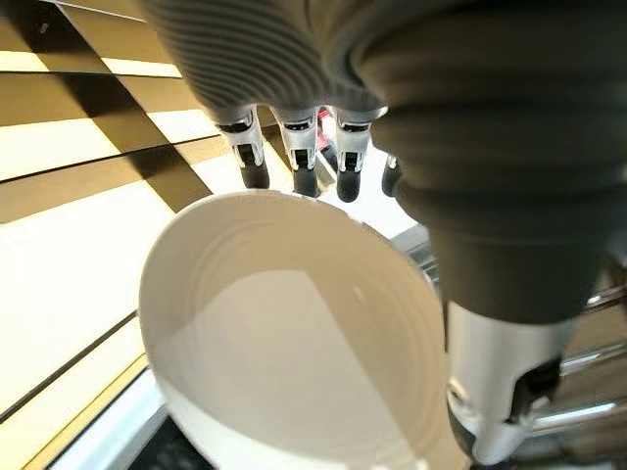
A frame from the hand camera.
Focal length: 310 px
Need depth of the point at [564, 317] from the camera.
0.058m

How much farther off is the point at [385, 380] than the point at [534, 235]?
0.108m

Work out how far the point at [167, 44] is from the camera's viewpoint.
0.077m

The point at [324, 258] and the point at [431, 341]: distance?
0.059m

Does the point at [431, 341] lie farther from the camera than the point at [418, 210]? (Y/N)
Y

Please report the distance between the lens and the point at [324, 258].
0.144m

what is distance between the point at [385, 380] and the point at [167, 44]
0.161m

